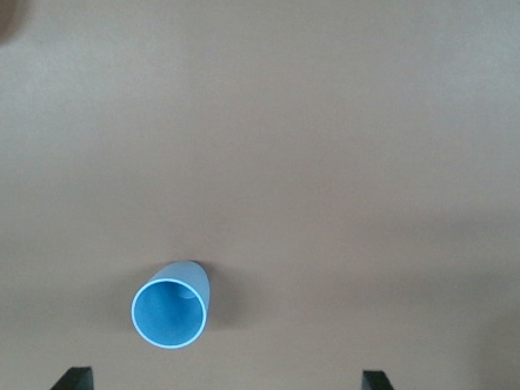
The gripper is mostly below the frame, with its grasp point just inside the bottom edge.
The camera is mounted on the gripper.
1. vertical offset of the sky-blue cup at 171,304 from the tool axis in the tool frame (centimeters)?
You'd move 9.1 cm down.
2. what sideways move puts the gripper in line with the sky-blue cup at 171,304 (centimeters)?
9.4 cm to the left, more or less.
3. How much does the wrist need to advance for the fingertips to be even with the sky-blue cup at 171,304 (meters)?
0.375 m.
